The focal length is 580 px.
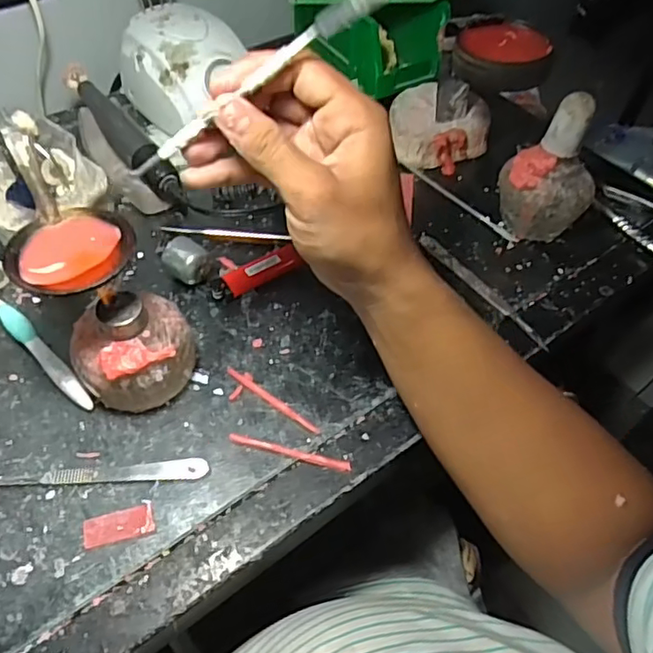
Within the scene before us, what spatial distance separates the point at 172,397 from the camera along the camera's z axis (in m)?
0.395

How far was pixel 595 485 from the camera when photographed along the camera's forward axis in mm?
333

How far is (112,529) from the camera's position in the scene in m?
0.341

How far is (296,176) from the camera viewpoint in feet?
0.928

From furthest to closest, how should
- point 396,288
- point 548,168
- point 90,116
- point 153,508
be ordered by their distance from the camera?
point 90,116 > point 548,168 > point 153,508 > point 396,288

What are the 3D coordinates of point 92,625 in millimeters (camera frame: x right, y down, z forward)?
(-127, 161, 315)

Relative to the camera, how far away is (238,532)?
1.145ft

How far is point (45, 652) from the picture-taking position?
0.307 m

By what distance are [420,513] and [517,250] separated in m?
0.245

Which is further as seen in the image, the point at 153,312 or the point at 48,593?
the point at 153,312

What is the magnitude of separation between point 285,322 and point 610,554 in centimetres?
25.9

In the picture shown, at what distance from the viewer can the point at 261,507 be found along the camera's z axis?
35.9 cm

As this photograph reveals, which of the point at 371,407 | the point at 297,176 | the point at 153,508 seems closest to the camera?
the point at 297,176

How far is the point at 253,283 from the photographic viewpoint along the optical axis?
45.4 centimetres

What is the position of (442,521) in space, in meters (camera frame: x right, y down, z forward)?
(0.106, 0.178, 0.531)

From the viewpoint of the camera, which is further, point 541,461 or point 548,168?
point 548,168

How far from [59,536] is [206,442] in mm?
99

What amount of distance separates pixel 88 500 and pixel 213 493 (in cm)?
7.5

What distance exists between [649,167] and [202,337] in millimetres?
505

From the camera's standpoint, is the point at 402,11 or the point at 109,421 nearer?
the point at 109,421

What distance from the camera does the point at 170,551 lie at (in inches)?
13.45

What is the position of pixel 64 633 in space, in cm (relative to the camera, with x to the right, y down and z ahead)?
(-14.0, 16.4, 31.2)

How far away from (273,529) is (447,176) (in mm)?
362
